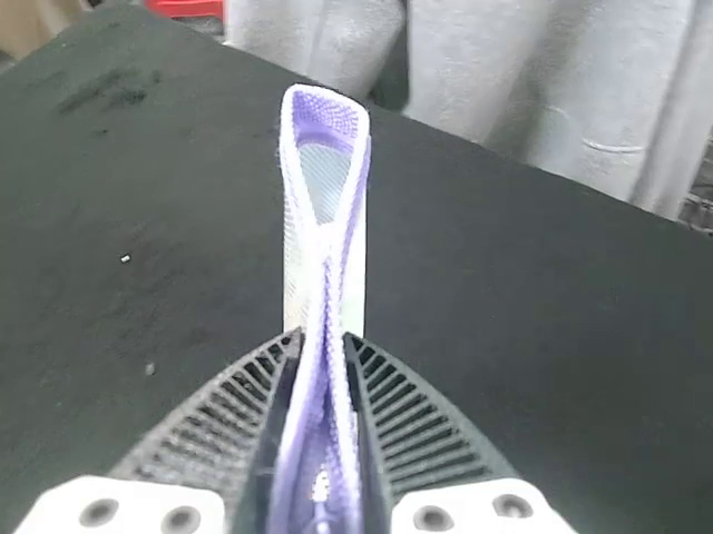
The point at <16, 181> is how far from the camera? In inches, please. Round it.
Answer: 21 inches, roughly.
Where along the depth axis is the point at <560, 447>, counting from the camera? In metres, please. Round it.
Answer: Estimated at 0.34 metres.
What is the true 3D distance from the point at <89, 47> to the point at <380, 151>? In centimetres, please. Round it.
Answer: Straight line: 42 centimetres.
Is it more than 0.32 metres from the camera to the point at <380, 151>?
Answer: Yes.
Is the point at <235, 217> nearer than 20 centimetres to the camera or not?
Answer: No.
